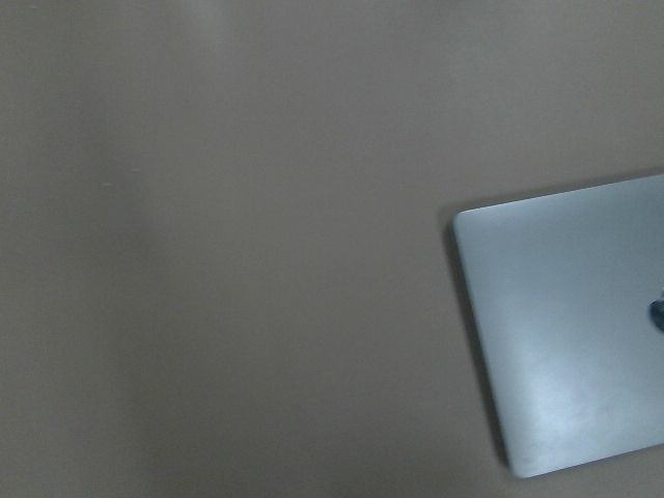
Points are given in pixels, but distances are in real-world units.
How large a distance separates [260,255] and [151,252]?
0.266 feet

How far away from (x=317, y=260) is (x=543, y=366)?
0.640ft

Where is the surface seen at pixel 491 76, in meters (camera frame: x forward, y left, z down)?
(0.395, -0.130, -0.144)

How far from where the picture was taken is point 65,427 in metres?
0.352

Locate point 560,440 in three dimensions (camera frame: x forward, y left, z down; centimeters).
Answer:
(37.7, -17.9, 14.8)

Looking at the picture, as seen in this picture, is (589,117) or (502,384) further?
(589,117)

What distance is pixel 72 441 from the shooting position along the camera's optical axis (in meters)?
0.352

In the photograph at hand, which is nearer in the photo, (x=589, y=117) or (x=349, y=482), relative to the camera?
(x=349, y=482)

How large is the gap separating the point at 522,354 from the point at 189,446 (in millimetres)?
264

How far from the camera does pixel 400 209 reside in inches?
15.08

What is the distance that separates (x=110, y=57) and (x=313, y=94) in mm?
157

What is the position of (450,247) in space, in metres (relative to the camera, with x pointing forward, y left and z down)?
(0.385, -0.094, -0.004)

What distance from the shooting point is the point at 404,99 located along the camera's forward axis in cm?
38.8

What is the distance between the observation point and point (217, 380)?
36.4 centimetres

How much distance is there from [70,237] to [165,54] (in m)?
0.156

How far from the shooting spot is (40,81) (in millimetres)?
361

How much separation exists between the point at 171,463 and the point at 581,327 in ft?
1.090

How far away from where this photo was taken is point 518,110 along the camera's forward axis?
0.396 meters

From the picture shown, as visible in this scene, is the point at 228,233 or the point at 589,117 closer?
the point at 228,233

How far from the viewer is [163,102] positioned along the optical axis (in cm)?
36.9

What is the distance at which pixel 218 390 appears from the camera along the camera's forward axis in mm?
364
